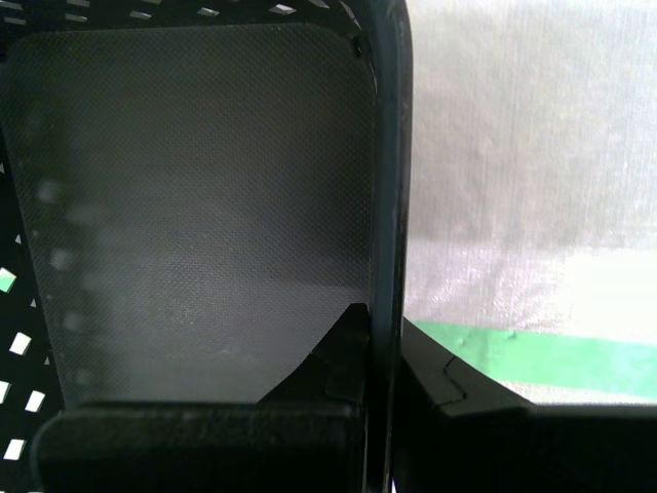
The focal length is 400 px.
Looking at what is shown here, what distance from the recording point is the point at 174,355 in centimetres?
17.0

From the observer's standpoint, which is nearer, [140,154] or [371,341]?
[371,341]

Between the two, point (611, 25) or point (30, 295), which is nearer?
point (611, 25)

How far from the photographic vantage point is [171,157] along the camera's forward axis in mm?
149

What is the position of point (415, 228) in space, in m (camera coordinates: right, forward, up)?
(0.029, 0.144, 0.007)

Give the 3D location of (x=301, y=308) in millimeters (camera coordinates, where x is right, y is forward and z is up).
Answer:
(-13, 153, -23)

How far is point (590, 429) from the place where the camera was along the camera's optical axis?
34 mm

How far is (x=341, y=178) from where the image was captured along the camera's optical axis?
0.140 m

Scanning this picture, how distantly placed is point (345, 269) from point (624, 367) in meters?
0.102

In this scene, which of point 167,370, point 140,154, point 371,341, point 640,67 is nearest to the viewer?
point 371,341

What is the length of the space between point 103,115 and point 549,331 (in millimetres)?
183

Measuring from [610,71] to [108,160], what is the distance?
0.590 ft

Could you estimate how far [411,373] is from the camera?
0.068 metres

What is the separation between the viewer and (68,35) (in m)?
0.145

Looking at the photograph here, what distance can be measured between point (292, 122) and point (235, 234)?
47mm

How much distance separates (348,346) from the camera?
77 millimetres

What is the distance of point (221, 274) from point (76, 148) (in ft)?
0.249

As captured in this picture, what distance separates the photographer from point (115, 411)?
34 millimetres

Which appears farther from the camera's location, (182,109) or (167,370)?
(167,370)

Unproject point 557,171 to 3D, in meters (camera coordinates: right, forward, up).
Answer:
(0.074, 0.131, 0.026)

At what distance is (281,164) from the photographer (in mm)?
143

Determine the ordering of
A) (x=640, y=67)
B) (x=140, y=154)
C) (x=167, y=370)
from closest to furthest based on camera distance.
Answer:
1. (x=640, y=67)
2. (x=140, y=154)
3. (x=167, y=370)

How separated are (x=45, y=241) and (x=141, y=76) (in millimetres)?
83
